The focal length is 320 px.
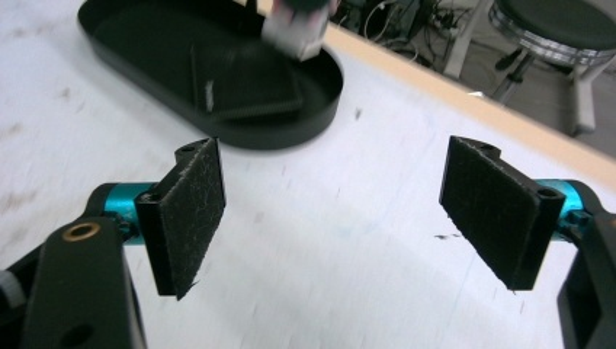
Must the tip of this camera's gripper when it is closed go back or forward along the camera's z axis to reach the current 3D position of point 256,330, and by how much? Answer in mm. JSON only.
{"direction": "forward", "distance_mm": 78}

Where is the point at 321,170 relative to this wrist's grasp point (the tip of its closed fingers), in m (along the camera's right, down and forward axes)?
(0.003, -0.009, 0.155)

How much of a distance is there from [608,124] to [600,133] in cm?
9.1

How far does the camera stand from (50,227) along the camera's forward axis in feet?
0.701

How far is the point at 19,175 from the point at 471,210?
300mm

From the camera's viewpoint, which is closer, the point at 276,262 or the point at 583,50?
the point at 276,262

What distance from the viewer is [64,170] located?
9.48 inches

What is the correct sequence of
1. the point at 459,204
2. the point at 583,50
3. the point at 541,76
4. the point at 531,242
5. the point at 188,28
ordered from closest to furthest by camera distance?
the point at 531,242, the point at 459,204, the point at 188,28, the point at 583,50, the point at 541,76

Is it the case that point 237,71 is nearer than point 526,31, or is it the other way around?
point 237,71

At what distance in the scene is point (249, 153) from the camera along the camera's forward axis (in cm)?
27.1

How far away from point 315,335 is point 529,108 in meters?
1.641

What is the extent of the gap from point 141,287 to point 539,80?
1.952 meters

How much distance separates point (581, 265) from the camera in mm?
69

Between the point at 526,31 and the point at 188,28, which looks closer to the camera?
the point at 188,28

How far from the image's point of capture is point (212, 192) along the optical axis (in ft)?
0.333

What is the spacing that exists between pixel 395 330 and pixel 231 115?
20.9 centimetres

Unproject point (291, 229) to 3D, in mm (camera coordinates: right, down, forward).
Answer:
(-12, 40, 233)

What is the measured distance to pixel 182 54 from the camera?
341 millimetres

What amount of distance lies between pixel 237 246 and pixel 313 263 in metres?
0.054

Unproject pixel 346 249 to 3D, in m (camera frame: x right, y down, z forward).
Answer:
(0.028, 0.054, 0.228)

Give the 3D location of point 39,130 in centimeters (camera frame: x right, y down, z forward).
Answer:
(-22.4, -3.7, 26.2)

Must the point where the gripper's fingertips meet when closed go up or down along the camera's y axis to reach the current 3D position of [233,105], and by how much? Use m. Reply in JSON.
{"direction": "up", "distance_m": 0.068}

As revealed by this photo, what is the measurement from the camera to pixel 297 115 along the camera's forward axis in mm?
300

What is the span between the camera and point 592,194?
0.085m

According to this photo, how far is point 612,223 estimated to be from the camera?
0.070m

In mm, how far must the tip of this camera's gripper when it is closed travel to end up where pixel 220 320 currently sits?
130

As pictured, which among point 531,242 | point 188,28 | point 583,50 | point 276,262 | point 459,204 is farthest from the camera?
point 583,50
